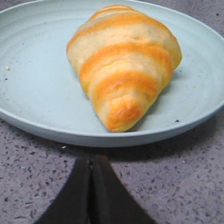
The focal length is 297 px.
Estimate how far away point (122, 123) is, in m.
0.177
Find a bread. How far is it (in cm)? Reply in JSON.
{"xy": [124, 64], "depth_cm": 18.8}
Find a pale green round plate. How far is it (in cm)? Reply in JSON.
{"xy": [7, 69], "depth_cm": 23.6}
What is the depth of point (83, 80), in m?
0.203
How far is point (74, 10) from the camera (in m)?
0.304
